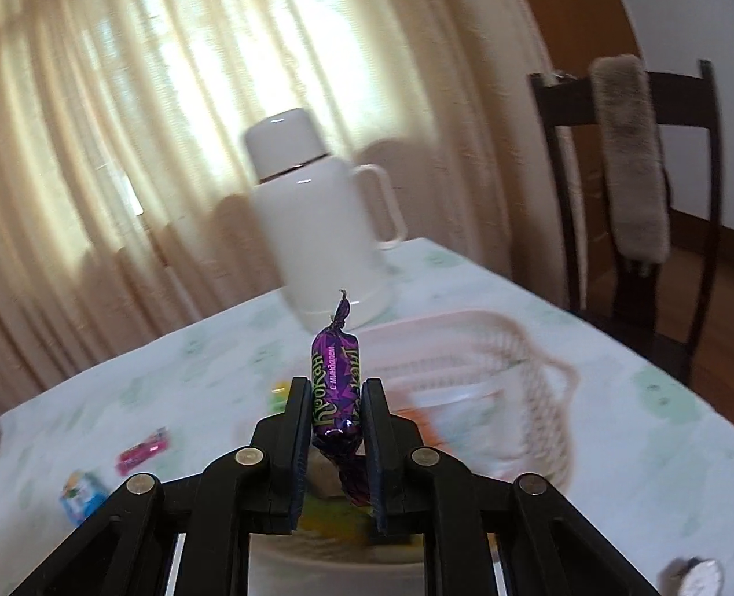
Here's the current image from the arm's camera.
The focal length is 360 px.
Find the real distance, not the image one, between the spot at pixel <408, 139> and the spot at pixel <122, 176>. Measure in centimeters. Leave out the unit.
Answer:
79.4
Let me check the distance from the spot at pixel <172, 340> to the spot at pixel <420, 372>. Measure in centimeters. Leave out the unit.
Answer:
41.4
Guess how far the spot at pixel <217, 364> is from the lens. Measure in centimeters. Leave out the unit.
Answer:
41.5
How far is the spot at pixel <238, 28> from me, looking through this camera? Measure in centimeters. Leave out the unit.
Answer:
67.3
